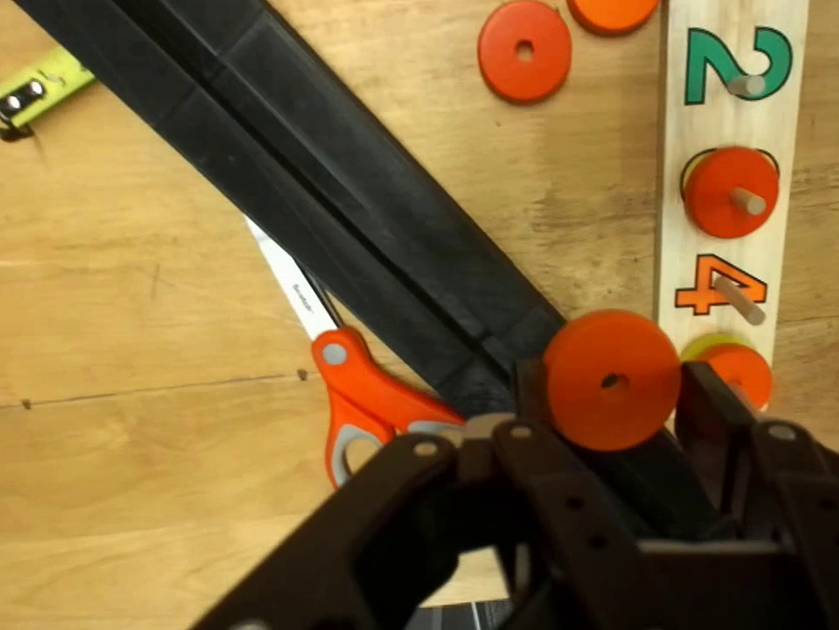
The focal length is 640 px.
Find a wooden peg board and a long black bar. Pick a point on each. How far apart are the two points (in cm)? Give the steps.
Wooden peg board: at (717, 118), depth ≈ 25.7 cm
Long black bar: at (356, 175), depth ≈ 25.4 cm
Offset in the image plane ≈ 14.6 cm
Depth offset = 25.7 - 25.4 = 0.3 cm
Straight-line distance = sqrt(offset in the image plane^2 + depth offset^2) = sqrt(14.6^2 + 0.3^2) = 14.6 cm
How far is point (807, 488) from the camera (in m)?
0.101
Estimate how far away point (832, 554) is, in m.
0.086
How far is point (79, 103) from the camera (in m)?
0.260
